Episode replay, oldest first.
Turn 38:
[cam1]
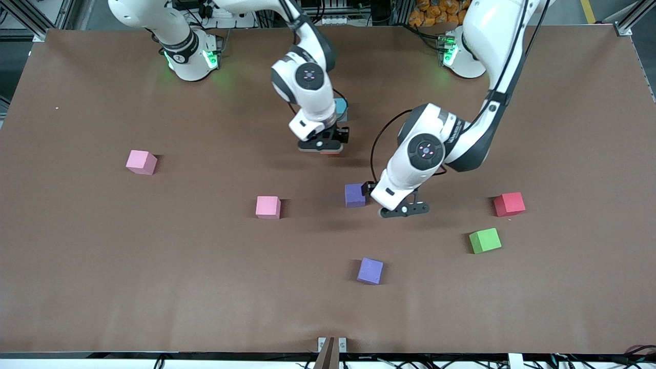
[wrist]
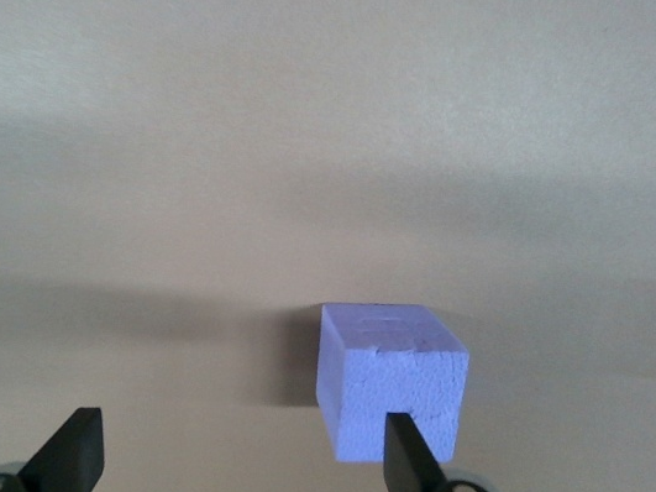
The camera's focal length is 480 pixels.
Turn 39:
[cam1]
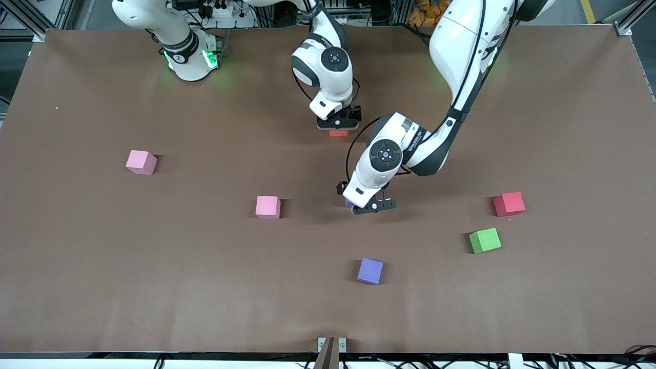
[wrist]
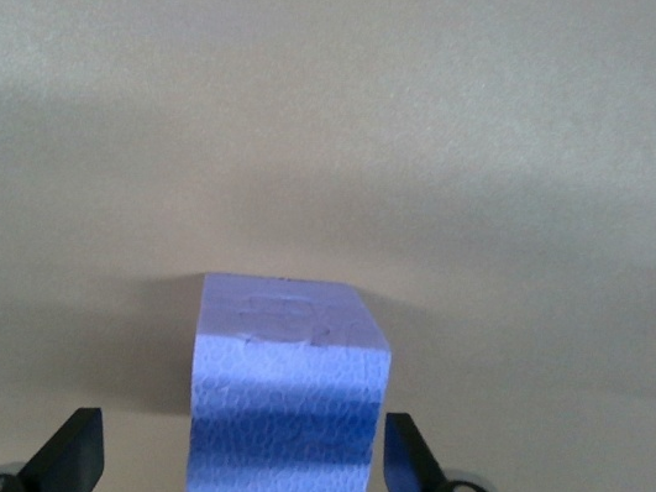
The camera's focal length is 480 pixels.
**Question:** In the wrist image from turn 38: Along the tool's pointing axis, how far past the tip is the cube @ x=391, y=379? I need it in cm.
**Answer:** 5.2 cm.

